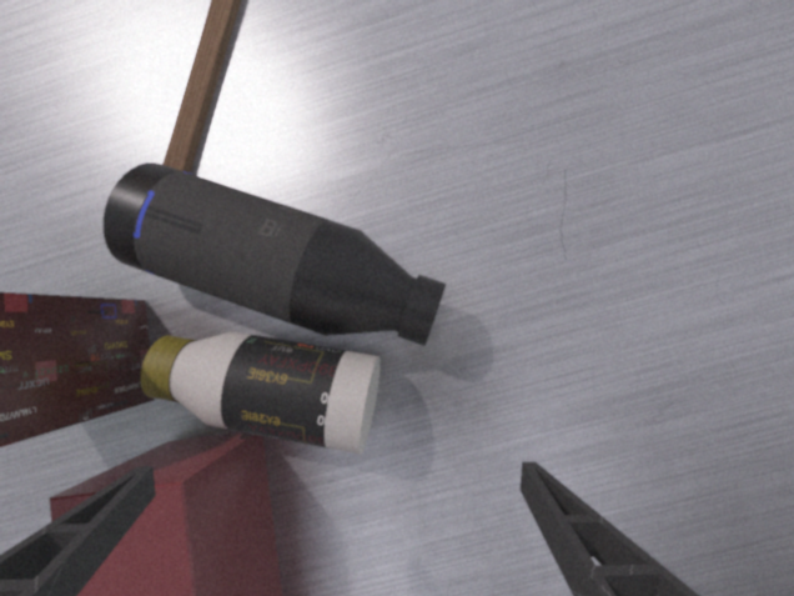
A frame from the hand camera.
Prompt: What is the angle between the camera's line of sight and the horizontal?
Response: ~85°

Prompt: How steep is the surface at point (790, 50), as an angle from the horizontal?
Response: ~0°

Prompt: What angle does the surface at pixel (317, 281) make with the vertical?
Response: ~83°

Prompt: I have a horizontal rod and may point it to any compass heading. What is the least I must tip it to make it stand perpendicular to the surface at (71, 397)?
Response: ~0°

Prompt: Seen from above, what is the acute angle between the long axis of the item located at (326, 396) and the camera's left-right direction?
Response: ~9°

